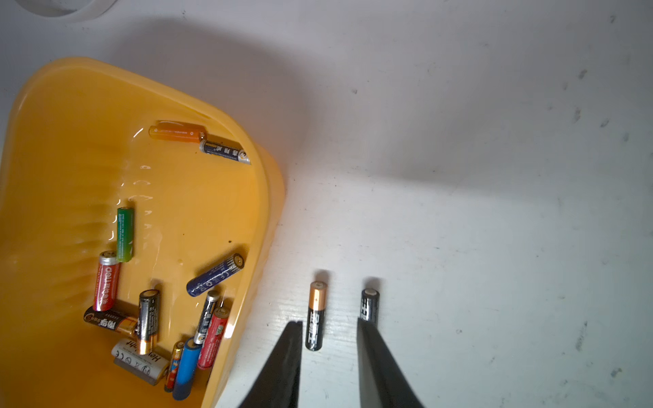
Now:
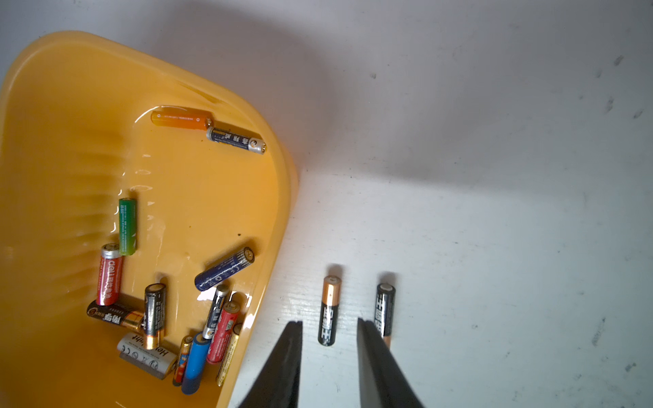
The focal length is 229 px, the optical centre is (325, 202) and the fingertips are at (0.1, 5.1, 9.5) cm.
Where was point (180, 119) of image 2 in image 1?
[175, 133]
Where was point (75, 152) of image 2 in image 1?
[77, 165]
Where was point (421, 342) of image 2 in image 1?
[407, 347]
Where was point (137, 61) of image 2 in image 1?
[134, 82]
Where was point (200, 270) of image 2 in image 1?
[192, 276]
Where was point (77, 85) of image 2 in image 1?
[81, 104]
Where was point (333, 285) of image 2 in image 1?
[319, 290]
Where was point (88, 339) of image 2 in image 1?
[84, 344]
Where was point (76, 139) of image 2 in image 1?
[78, 153]
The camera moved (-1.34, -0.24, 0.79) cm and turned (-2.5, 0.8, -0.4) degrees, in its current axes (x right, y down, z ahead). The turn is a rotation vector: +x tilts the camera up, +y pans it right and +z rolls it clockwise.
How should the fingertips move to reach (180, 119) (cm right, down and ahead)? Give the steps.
Match in image 1: (175, 133)
Lens distortion: small
Without the rotation = (175, 133) rotated by (2.5, -0.8, 0.4) degrees = (169, 120)
Parallax in x = 169 - 180 = -11 px
Pixels from centre = 169 - 325 = -156 px
Depth = (focal length * move right - pixels from centre * move ahead) / parallax = (229 * (-1.34) - (-156) * 0.79) / (-11) = (-306.86 - (-123.24)) / (-11) = -183.62 / (-11) = 16.7 cm
Right of the camera ≈ -10.6 cm
Down from the camera ≈ -5.6 cm
Offset = (right, down, depth) - fingertips = (-10.6, -5.6, 16.7) - (0.1, 5.1, 9.5) = (-10.7, -10.7, 7.2) cm
Would the fingertips close on that exact spot? no
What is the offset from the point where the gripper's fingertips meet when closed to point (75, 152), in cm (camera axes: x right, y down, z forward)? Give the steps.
Match in image 1: (77, 165)
Lens distortion: small
Without the rotation = (77, 165) rotated by (2.5, -0.8, 0.4) degrees = (68, 152)
Parallax in x = 68 - 75 = -7 px, too small to triangulate
Depth by eye ≈ 15.4 cm
Right of the camera ≈ -16.9 cm
Down from the camera ≈ -3.2 cm
Offset = (right, down, depth) - fingertips = (-16.9, -3.2, 15.4) - (0.1, 5.1, 9.5) = (-17.0, -8.3, 5.9) cm
Would the fingertips close on that exact spot? no
